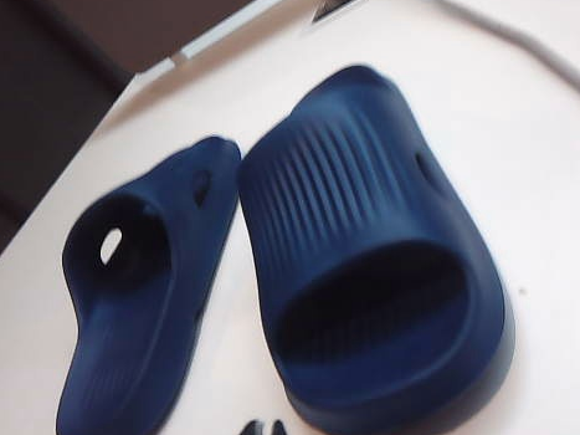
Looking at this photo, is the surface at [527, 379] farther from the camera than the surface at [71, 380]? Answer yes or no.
no
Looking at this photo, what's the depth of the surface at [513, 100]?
12.0in
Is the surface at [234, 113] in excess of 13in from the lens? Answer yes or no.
yes
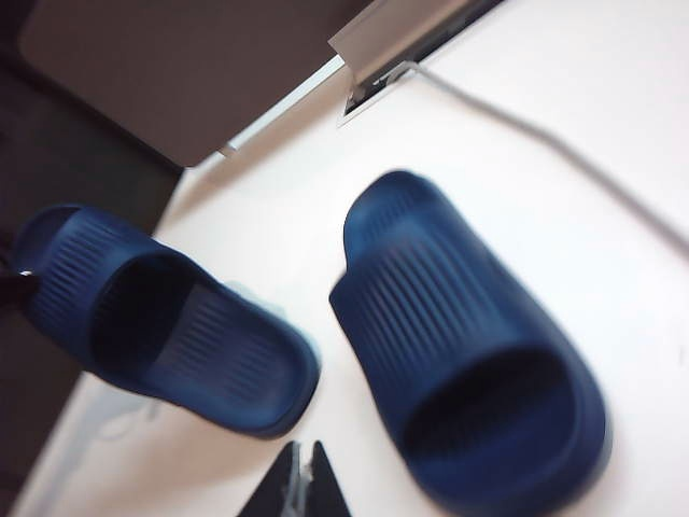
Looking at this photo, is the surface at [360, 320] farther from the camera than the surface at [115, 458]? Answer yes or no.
no
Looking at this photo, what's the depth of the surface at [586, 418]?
8.1in
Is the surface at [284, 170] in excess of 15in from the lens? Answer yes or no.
yes
